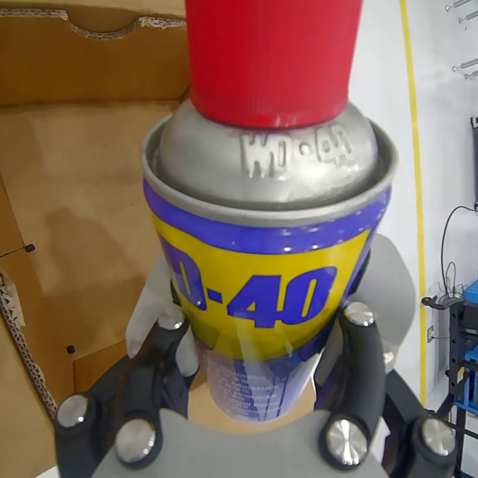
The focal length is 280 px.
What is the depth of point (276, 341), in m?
0.088
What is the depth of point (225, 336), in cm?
9.0
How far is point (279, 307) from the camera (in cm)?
7.7
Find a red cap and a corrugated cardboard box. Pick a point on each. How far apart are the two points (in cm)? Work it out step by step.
Red cap: at (271, 21), depth: about 4.5 cm
Corrugated cardboard box: at (35, 72), depth: about 23.1 cm
Offset in the image plane: about 22.2 cm
Depth offset = 23.1 - 4.5 = 18.6 cm
Straight-line distance = sqrt(offset in the image plane^2 + depth offset^2) = sqrt(22.2^2 + 18.6^2) = 29.0 cm
